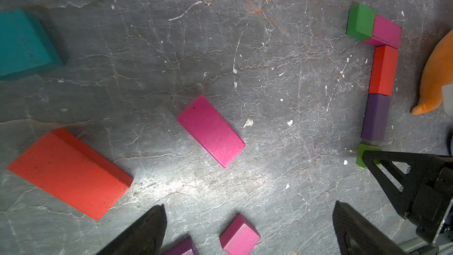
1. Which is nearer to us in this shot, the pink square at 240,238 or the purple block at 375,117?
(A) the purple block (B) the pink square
(B) the pink square
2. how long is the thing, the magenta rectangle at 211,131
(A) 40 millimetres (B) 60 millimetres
(B) 60 millimetres
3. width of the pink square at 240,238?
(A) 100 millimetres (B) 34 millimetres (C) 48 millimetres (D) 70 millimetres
(B) 34 millimetres
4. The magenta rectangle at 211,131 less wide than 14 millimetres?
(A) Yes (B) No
(B) No
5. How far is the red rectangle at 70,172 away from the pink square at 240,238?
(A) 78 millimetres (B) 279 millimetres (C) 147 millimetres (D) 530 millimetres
(C) 147 millimetres
